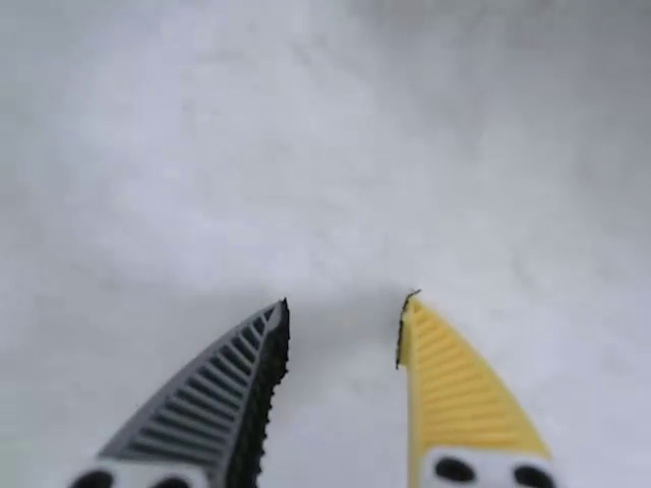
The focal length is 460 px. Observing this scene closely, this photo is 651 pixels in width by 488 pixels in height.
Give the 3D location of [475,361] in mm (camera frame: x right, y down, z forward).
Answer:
(35, 27, 107)

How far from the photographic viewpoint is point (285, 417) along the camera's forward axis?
0.156 m

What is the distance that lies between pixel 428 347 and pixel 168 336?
3.47 inches

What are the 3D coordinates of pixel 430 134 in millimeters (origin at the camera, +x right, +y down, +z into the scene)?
(28, -30, 124)

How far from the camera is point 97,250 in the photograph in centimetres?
14.7

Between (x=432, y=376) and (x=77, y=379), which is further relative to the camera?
(x=77, y=379)

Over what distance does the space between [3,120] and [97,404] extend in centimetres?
9.8

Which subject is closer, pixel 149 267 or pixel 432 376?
pixel 432 376

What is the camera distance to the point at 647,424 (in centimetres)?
14.5

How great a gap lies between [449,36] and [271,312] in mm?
87

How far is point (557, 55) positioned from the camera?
11.5cm

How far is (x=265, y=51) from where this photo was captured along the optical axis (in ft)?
0.400

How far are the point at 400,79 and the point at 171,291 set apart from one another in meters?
0.095

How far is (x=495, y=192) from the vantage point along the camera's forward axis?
0.126 metres

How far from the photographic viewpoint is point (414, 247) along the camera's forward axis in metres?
0.134

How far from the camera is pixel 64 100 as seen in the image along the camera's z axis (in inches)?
5.16

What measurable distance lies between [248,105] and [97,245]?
68mm

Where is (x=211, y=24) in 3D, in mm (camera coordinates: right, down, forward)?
(-30, -58, 121)

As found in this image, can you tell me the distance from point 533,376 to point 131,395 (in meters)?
0.134

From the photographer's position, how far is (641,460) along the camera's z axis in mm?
149

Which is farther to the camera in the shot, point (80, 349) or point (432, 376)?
point (80, 349)
